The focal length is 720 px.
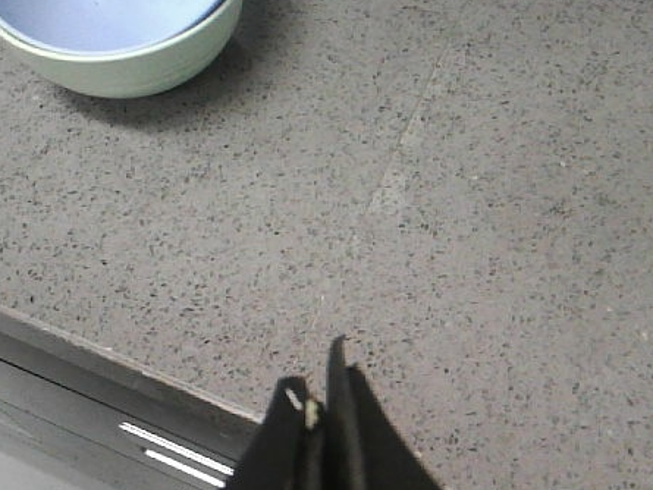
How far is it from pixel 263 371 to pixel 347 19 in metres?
0.214

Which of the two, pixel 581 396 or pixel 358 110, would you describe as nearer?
pixel 581 396

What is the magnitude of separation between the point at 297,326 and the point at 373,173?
89 mm

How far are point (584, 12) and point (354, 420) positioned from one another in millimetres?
379

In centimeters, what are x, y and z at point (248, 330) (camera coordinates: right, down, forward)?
(-3.4, 3.7, 31.4)

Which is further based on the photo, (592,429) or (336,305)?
(336,305)

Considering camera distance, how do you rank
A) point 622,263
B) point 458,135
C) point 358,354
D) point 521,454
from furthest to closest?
1. point 458,135
2. point 622,263
3. point 358,354
4. point 521,454

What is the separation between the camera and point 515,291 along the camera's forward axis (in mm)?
322

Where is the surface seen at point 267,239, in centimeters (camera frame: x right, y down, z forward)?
(-2.8, -0.2, 33.8)

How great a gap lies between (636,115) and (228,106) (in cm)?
20.9

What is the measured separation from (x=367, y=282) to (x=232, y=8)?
0.147 metres

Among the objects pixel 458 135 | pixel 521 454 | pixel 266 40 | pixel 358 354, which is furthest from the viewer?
pixel 266 40

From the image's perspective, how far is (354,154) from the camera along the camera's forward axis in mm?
362

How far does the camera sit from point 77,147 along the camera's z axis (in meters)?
0.366

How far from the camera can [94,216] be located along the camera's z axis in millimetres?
345

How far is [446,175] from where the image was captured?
35.5 cm

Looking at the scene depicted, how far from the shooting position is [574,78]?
1.267 feet

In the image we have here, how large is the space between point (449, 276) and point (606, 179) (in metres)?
0.095

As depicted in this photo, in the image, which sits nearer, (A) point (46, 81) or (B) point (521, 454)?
(B) point (521, 454)

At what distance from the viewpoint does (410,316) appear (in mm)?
317

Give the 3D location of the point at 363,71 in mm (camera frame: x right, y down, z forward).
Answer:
(20, -94, 391)

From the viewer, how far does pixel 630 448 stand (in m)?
0.288

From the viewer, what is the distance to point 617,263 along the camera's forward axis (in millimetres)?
329
